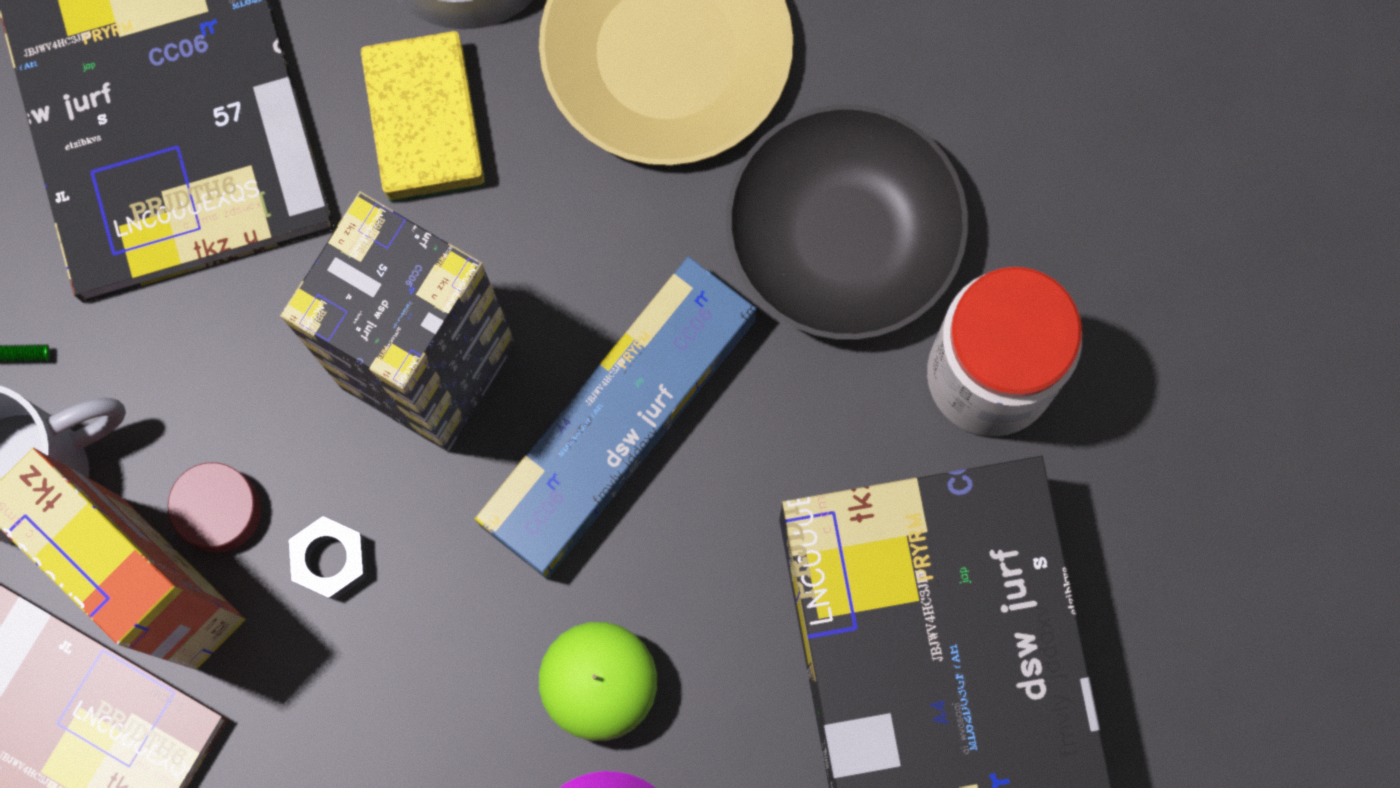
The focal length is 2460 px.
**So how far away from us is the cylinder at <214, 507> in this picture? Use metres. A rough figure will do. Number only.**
1.4

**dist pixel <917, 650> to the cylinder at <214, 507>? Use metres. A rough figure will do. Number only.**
0.4

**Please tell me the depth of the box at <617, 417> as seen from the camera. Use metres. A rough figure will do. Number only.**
1.3

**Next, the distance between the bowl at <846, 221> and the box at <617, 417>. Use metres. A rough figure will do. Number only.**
0.2

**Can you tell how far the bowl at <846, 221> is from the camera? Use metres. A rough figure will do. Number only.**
1.4

